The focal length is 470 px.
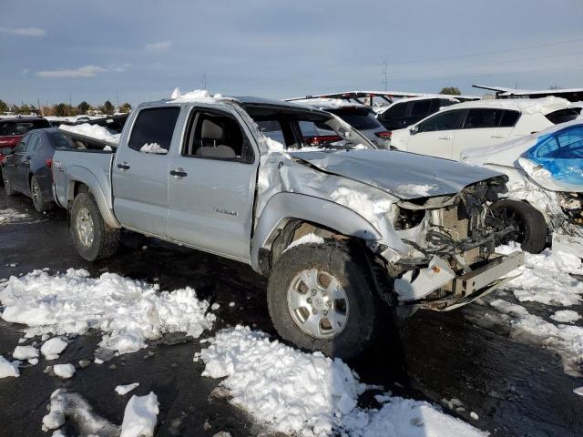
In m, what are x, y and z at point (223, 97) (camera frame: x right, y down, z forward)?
(-0.63, -1.13, 4.36)

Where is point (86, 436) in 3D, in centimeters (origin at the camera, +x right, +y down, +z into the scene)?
(-113, 121, 259)

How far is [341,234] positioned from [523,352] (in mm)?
1689

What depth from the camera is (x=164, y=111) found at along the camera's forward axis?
4.77 m

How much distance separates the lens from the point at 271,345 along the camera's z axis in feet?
11.1

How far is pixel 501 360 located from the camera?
11.4 feet

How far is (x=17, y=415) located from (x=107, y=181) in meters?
2.96

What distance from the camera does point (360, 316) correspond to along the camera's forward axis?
3129 mm

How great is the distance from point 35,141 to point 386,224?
347 inches

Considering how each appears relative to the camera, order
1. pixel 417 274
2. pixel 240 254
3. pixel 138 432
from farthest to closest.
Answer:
1. pixel 240 254
2. pixel 417 274
3. pixel 138 432

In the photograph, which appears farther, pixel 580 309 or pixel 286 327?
pixel 580 309

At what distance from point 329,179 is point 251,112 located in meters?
1.28

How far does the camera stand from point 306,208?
3.38 meters

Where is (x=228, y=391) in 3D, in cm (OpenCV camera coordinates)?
(-40, 111, 298)

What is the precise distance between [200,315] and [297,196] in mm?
1444

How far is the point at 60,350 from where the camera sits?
3535 mm

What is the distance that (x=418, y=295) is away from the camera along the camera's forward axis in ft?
9.91

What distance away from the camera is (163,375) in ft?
10.6

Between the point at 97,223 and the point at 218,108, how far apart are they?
234cm

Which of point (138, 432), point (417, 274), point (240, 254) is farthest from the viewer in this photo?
point (240, 254)

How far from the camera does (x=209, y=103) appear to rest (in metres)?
4.29

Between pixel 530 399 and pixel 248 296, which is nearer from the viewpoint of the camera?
pixel 530 399

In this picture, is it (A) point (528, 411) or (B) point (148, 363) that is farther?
(B) point (148, 363)
